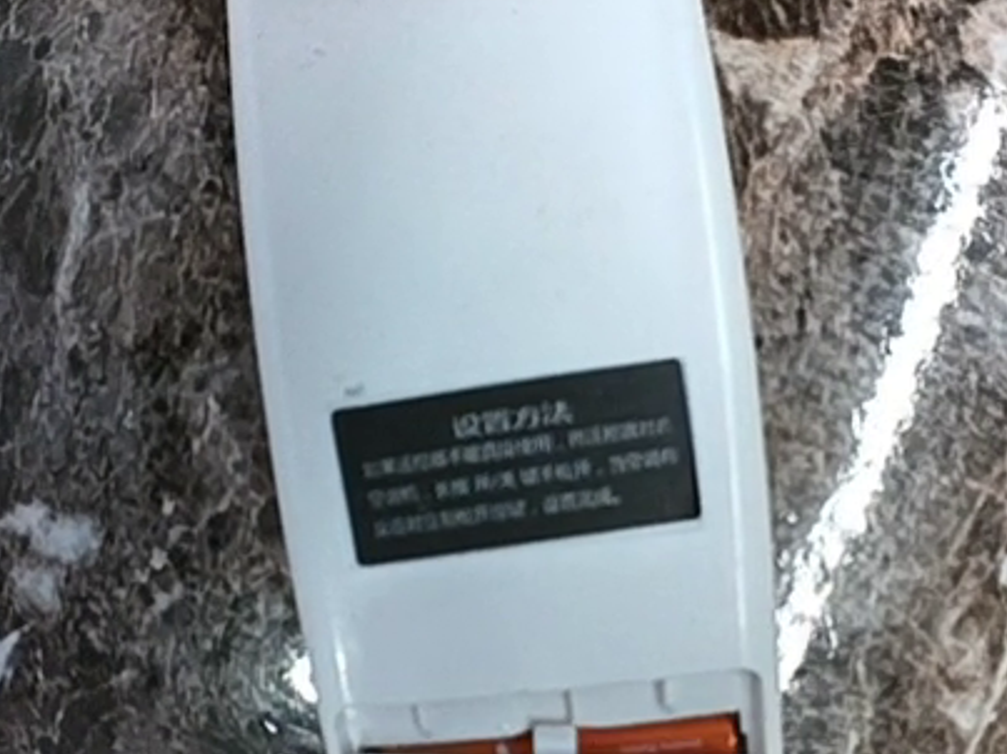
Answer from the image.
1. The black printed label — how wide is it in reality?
0.6 in.
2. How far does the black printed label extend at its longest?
1.4 in.
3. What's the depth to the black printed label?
3.5 in.
